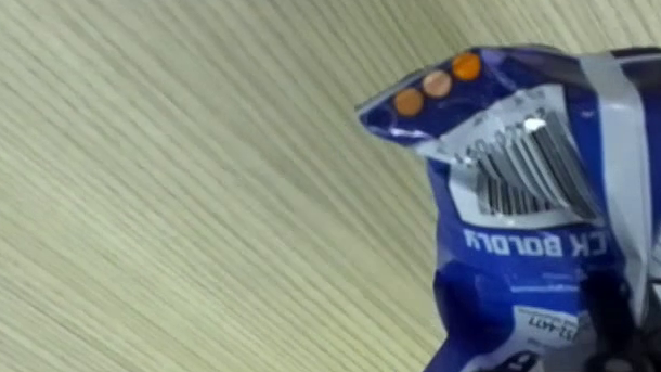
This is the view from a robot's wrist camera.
**Question:** Who's closer to the camera, pixel (496, 28) or pixel (246, 354)?
**Answer:** pixel (496, 28)

**Question:** What is the depth value of pixel (143, 315)? Say it as you would aloud.
**Answer:** thirty-four centimetres

**Question:** Which sits in front relative to the camera, pixel (499, 184) or pixel (78, 17)?
**Answer:** pixel (499, 184)

**Question:** Can you tell me which is farther away, pixel (201, 4) or pixel (217, 328)?
**Answer:** pixel (217, 328)

**Question:** In the actual world, pixel (217, 328) is how far from pixel (496, 28)? Say it as you would aloud.
**Answer:** seventeen centimetres

**Question:** What's the length of the vector from pixel (143, 315) to pixel (78, 17)? Say it as you would aloud.
**Answer:** twelve centimetres

